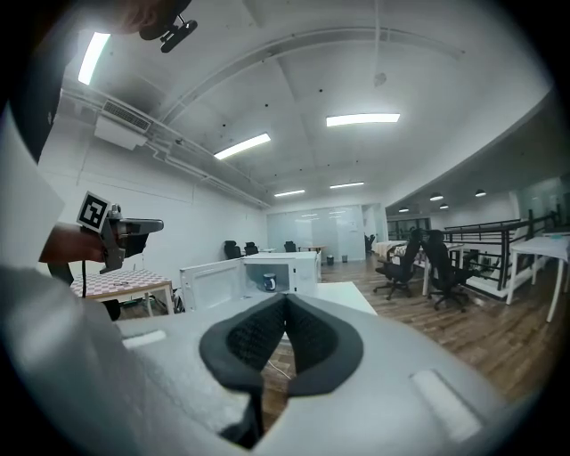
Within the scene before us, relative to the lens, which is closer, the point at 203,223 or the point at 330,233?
the point at 203,223

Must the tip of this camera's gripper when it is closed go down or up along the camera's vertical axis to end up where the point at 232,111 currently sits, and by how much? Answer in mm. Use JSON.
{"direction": "up", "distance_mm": 2578}

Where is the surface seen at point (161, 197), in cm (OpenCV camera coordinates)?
(-294.5, -71.6, 249.0)

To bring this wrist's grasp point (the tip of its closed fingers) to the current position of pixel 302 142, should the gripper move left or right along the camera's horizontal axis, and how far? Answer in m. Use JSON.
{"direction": "right", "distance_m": 0.517}

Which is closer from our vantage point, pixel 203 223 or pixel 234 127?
pixel 234 127

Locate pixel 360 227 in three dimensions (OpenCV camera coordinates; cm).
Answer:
(340.5, 1.0, 566.0)

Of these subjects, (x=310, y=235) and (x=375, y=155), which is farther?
(x=310, y=235)

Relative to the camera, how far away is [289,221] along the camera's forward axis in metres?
6.83

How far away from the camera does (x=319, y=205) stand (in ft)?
20.81

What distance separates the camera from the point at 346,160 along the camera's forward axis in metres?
4.67

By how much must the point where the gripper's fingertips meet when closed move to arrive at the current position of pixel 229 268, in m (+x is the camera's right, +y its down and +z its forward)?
(-0.318, 0.186, 0.621)

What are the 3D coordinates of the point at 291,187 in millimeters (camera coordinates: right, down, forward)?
(315, -2018, 6627)

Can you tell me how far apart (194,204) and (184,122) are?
7.132 feet

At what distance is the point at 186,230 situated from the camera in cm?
312.8

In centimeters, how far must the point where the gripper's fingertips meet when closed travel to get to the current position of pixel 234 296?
78.9

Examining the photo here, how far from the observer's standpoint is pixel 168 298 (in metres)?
1.06

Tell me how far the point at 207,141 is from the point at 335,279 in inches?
206.55

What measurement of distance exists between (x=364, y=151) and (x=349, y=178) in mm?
1712

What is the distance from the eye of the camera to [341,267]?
4623 mm

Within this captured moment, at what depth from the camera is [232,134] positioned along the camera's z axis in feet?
9.94

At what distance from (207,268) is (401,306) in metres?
2.54

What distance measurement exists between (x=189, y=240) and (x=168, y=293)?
2.53 meters

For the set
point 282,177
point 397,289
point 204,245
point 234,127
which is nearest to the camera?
point 397,289

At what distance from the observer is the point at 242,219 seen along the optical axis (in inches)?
216.08

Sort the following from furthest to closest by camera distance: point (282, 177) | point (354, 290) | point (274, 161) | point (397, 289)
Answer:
point (282, 177) > point (274, 161) > point (397, 289) > point (354, 290)

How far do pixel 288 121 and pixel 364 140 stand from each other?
8.094 ft

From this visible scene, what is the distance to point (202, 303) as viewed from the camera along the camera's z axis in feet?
1.75
